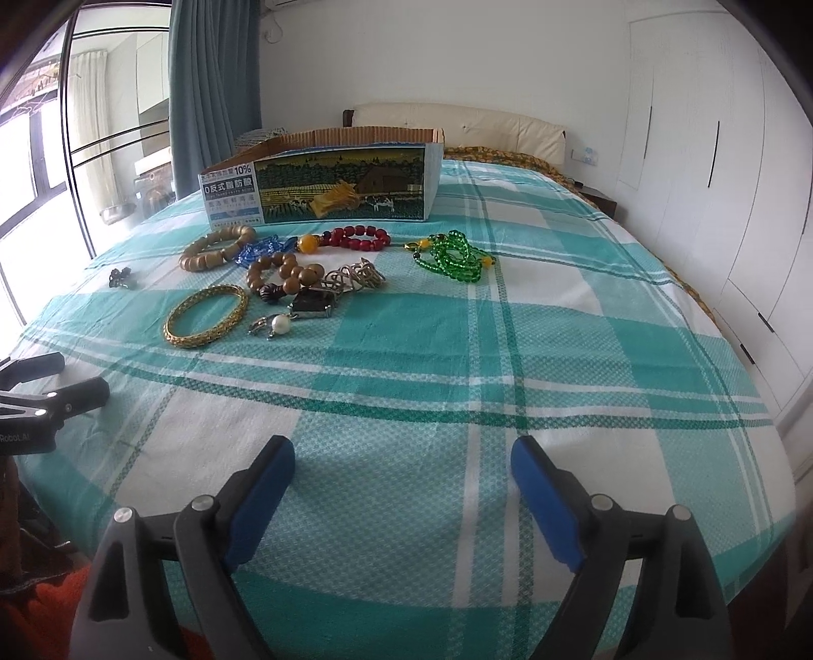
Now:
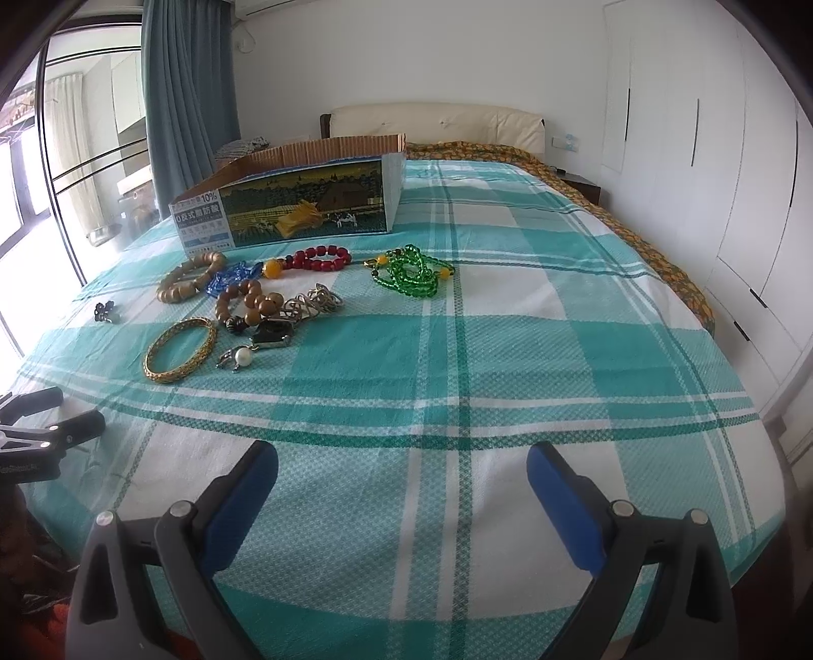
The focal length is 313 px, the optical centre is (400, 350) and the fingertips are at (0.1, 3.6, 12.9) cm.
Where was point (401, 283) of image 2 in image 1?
[446, 265]
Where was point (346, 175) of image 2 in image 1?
[388, 160]
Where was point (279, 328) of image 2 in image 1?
[319, 298]
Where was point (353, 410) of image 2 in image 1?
[405, 384]
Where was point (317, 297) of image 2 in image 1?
[362, 271]
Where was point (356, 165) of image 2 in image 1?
[400, 150]
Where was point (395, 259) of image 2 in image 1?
[440, 243]
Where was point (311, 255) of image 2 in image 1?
[349, 233]
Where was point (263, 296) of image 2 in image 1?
[300, 267]
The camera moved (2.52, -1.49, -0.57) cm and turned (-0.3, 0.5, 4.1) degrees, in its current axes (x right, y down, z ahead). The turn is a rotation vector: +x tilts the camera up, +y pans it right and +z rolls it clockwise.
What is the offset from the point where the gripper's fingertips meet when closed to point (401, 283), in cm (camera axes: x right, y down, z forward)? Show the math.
In image 1: (446, 265)
Lens distortion: small
With the camera's turn undone = (446, 265) rotated by (0.3, -0.5, -4.1) degrees = (437, 260)
Disparity in x = 437 − 401 = 36 px
Pixels from centre = 437 − 400 = 37 px
Depth = (focal length × move right − pixels from centre × move ahead) ÷ disparity = (313 × 2.52 − 37 × (-0.57)) ÷ 36 = (788.76 − (-21.09)) ÷ 36 = 809.85 ÷ 36 = 22.5 cm
Right of the camera ≈ 0.1 cm
Down from the camera ≈ -5.0 cm
Offset = (right, down, depth) − fingertips = (0.1, -5.0, 22.5) − (0.1, 3.6, 12.9) = (0.0, -8.6, 9.6) cm
Between the fingers? no
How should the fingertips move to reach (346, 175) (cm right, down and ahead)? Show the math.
In image 1: (388, 160)
Lens distortion: too large to triangulate
Depth by eye ≈ 26.7 cm
Right of the camera ≈ -5.3 cm
Down from the camera ≈ -17.1 cm
Offset = (right, down, depth) − fingertips = (-5.3, -17.1, 26.7) − (0.1, 3.6, 12.9) = (-5.4, -20.7, 13.8) cm
Between the fingers? no
